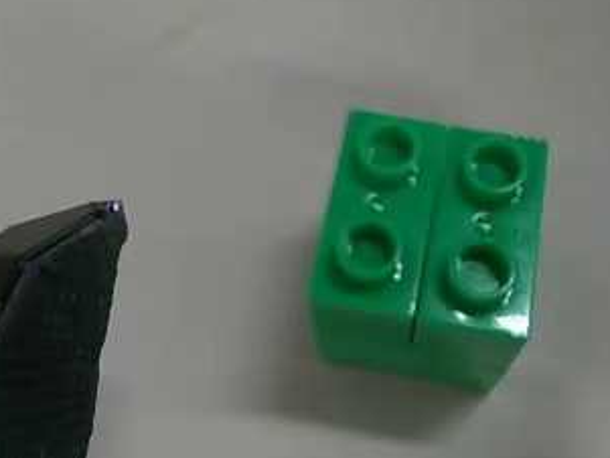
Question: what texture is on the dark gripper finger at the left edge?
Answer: fine parallel ridges

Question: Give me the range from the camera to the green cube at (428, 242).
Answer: About 11.7 cm

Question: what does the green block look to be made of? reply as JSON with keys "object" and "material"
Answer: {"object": "green block", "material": "plastic"}

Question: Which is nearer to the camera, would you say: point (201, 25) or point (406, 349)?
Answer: Point (406, 349)

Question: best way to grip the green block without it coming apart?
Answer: Squeeze it across the seam by its flat sides so the two halves are pressed together.

